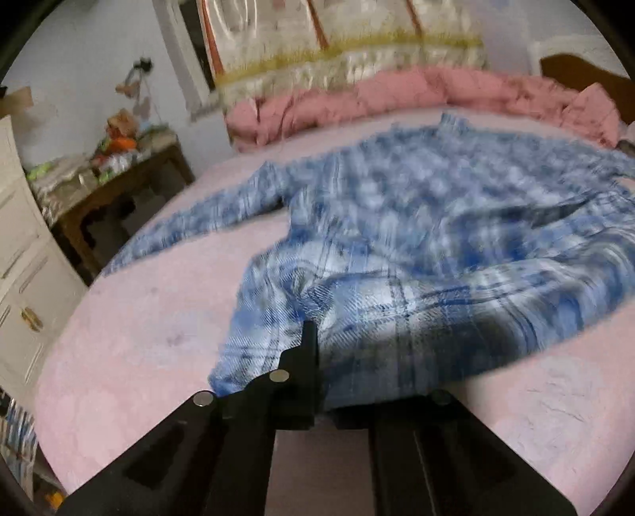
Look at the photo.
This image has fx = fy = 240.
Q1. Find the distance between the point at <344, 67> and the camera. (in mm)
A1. 893

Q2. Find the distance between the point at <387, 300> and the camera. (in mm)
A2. 116

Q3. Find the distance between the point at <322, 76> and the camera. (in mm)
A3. 973

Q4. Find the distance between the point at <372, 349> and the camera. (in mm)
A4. 97

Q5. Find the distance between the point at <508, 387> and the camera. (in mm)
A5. 80

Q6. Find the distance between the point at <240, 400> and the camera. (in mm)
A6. 71

